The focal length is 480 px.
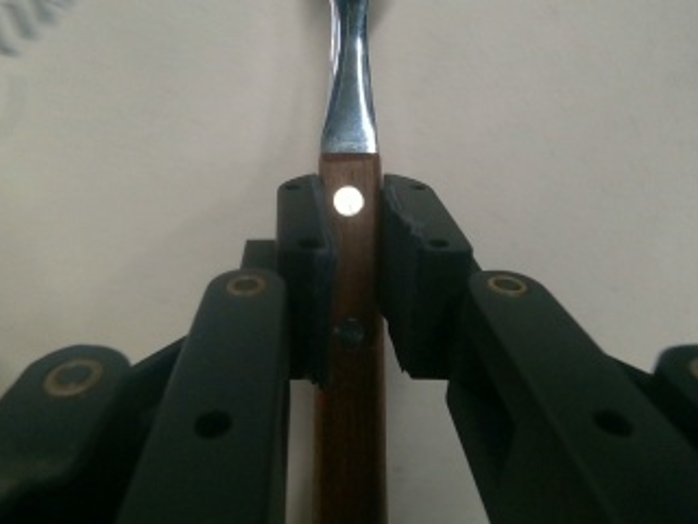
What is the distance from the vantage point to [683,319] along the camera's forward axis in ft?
0.45

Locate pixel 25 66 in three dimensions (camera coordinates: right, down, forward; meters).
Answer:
(-0.079, -0.048, 0.110)

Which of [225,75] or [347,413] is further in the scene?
[225,75]

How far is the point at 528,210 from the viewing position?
130 mm

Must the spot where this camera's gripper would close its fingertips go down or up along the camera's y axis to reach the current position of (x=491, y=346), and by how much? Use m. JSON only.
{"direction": "down", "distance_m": 0.017}

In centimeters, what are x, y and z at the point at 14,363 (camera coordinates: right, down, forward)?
(-7.6, 2.3, 10.3)

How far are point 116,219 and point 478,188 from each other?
92 mm

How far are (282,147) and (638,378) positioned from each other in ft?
0.29

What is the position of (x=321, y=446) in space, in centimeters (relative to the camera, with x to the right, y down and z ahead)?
(-0.6, 3.8, 9.7)

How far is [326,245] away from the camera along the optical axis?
0.08 metres

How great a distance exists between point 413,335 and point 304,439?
0.04 meters

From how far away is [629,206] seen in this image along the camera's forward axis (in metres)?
0.14

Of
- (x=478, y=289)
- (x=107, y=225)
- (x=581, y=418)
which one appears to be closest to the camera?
(x=581, y=418)

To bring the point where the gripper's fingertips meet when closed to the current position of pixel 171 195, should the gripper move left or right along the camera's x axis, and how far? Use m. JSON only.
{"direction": "left", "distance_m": 0.041}

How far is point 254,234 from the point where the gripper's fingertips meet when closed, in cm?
2.3

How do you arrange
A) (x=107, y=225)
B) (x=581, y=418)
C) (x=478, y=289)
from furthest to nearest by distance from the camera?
(x=107, y=225) → (x=478, y=289) → (x=581, y=418)

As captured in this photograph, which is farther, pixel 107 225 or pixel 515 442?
pixel 107 225

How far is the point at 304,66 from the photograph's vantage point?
123 millimetres

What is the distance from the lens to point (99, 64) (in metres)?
0.11

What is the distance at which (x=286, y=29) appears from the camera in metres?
0.12

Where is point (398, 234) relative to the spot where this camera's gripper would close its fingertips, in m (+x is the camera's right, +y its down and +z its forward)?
(0.012, -0.001, -0.015)

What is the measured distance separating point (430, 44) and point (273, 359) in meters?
0.10

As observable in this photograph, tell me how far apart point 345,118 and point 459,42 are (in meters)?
0.05

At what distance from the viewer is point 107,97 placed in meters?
0.11

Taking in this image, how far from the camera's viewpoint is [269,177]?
0.388ft

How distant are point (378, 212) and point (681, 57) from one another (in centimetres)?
11.1

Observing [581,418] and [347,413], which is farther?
[347,413]
